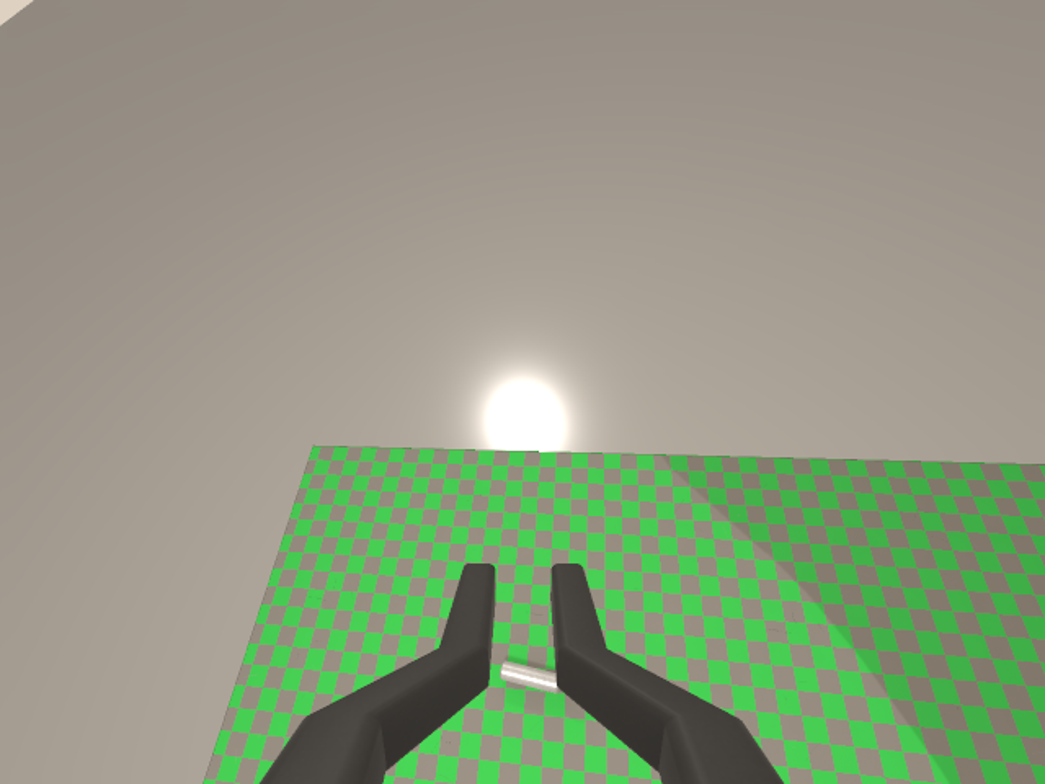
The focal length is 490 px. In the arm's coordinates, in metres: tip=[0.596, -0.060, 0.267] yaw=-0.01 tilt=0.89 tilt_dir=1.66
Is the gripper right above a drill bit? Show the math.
Drill bit: at (529, 677)
Spot straight below the gripper: (567, 656)
Error right in the picture: about -0.028 m
Error up in the picture: about -0.014 m
Picture right, in the arm's axes = (cos(yaw), sin(yaw)) = (cos(-0.01), sin(-0.01)) = (1.000, -0.010)
Picture up, in the arm's axes = (-sin(yaw), cos(yaw)) = (0.010, 1.000)
Move = error right * picture right + error up * picture up = -0.028 * (1.000, -0.010) + (-0.014) * (0.010, 1.000) = (-0.028, -0.014) m
Target = tip + move = (0.596, -0.060) + (-0.028, -0.014) = (0.568, -0.074) m
Length of the move = sqrt((-0.028)^2 + (-0.014)^2) = 0.031 m
Lined up (within 0.02 m)? 0.031 >= 0.02, so no
